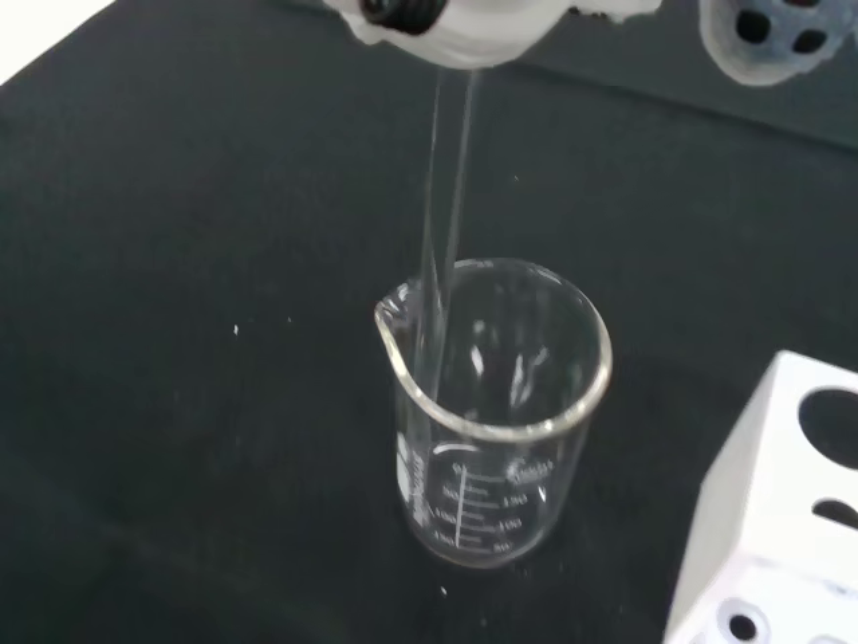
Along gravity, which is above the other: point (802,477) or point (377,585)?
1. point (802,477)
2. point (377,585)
1
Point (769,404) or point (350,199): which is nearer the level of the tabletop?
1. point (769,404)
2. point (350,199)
2
